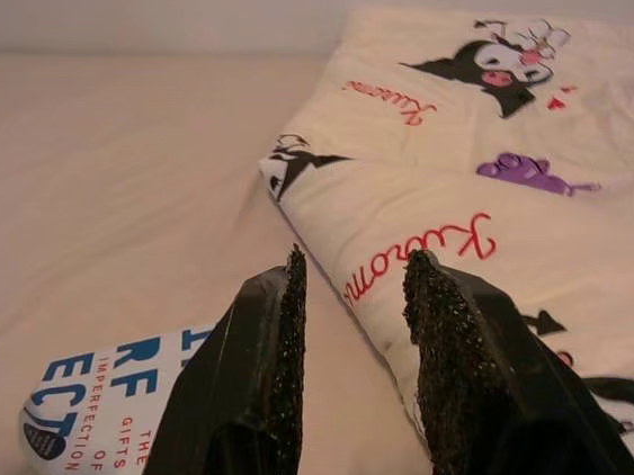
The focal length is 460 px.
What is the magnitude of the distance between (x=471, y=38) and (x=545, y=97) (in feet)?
0.593

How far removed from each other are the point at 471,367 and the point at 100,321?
0.458 m

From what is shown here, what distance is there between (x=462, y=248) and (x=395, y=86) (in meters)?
0.387

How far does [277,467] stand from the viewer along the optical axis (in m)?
0.067

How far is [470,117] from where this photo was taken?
0.592 metres

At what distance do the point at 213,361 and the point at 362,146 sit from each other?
522mm

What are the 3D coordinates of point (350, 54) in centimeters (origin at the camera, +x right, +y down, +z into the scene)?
(5.4, -29.8, 75.1)

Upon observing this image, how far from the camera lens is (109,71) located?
0.894 meters

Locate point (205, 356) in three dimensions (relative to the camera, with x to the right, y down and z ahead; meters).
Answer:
(-0.017, 0.018, 0.071)

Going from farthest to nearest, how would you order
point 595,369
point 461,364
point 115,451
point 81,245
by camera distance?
point 81,245
point 115,451
point 595,369
point 461,364

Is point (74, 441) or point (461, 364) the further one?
point (74, 441)

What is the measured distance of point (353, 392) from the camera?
37.5cm

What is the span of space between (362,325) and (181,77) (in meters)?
0.639

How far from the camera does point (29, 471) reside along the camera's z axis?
1.159 ft

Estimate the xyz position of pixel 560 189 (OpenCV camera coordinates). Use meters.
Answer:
(0.244, -0.048, 0.467)

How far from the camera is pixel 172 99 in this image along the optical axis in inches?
31.28

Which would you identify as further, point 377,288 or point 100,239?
point 100,239

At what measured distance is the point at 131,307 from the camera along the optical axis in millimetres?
463

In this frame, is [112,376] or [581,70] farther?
[581,70]

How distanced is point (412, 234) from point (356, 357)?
11.7 cm

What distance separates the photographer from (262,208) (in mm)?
553

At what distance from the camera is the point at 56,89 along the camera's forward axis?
2.820 ft

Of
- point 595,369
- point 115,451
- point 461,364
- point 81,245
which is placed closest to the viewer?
point 461,364
